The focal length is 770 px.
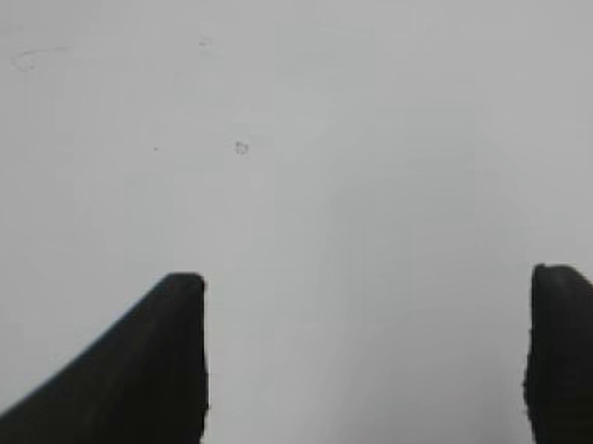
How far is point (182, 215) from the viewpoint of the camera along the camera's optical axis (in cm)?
38.8

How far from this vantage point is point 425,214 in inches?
14.87

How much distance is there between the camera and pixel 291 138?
1.343 ft

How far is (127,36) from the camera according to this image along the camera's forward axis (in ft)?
1.507

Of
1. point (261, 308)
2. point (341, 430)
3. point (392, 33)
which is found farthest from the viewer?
point (392, 33)

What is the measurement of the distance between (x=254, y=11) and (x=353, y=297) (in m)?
0.201

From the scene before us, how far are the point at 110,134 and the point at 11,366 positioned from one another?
0.129 m

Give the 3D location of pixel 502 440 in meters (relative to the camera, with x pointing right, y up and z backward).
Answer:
(0.085, -0.090, -0.317)

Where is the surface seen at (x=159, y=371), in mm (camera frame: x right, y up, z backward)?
(-16, -18, -98)

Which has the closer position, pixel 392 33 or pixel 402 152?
pixel 402 152

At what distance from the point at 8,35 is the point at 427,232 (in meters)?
0.274

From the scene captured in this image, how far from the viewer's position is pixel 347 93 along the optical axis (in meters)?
0.424

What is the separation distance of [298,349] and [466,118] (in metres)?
0.157

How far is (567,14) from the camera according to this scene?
444 mm

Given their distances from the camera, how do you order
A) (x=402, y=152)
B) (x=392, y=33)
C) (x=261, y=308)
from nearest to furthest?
(x=261, y=308)
(x=402, y=152)
(x=392, y=33)

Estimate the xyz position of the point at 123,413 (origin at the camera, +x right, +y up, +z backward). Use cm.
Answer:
(-1.8, -2.0, -8.7)

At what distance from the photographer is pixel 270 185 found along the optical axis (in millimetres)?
394

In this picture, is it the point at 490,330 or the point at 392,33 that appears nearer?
the point at 490,330

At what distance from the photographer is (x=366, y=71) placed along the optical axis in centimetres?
43.2

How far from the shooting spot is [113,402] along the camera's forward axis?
0.281ft

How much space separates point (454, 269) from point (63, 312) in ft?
0.587

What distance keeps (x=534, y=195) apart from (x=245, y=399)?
171mm

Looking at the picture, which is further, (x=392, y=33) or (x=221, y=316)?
(x=392, y=33)
